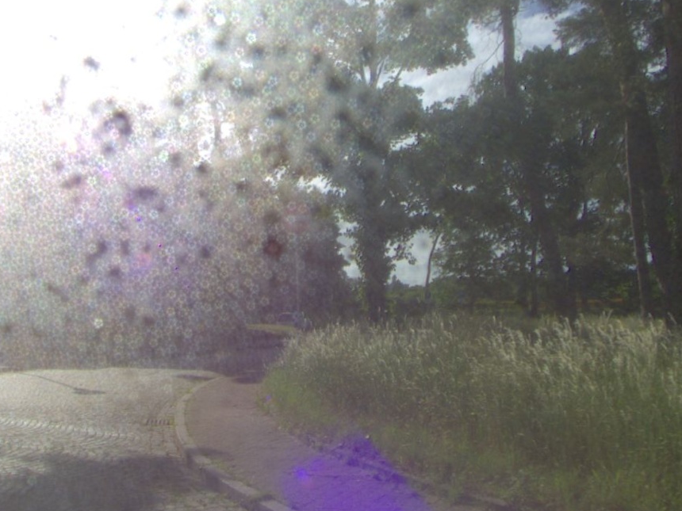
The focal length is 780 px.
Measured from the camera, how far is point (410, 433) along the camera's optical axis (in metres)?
7.41

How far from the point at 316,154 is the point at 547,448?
1236 centimetres

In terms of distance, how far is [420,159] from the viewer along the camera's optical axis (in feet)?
55.3

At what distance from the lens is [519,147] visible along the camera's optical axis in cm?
2020

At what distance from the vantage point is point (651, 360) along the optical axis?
7501mm

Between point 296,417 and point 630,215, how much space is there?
131ft

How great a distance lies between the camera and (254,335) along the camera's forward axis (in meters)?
37.4

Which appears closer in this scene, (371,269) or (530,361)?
(530,361)

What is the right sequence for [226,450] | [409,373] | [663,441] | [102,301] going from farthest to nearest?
[102,301]
[409,373]
[226,450]
[663,441]

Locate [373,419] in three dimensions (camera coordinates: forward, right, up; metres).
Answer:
(8.55, 0.34, -1.72)

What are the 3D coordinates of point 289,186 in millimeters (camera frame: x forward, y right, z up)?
(21814, -1472, 1825)

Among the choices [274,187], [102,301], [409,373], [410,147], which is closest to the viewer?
[409,373]

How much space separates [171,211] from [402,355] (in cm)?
6887

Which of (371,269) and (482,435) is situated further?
(371,269)

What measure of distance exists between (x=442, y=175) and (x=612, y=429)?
12700mm

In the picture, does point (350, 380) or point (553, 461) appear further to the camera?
point (350, 380)

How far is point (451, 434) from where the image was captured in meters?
7.22

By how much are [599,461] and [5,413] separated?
8631 mm

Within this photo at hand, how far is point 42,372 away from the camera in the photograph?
1794 cm

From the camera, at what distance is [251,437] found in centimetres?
893

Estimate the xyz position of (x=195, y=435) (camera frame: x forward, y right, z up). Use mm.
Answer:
(9104, -1737, -2079)

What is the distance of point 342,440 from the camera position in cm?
808

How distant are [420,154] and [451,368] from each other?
882 cm
